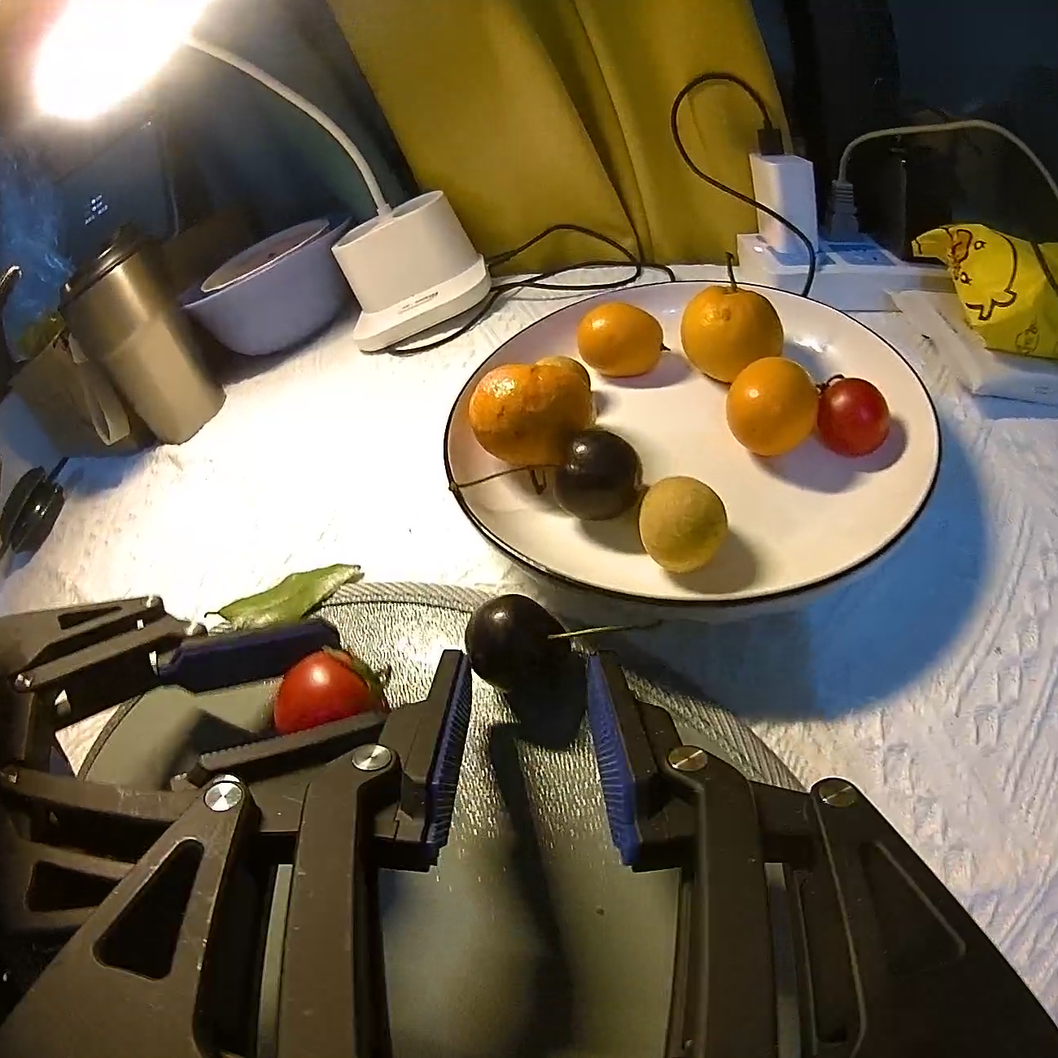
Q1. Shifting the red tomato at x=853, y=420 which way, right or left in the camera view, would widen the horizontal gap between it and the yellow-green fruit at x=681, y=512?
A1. Right.

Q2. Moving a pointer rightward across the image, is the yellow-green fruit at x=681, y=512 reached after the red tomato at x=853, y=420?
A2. No.

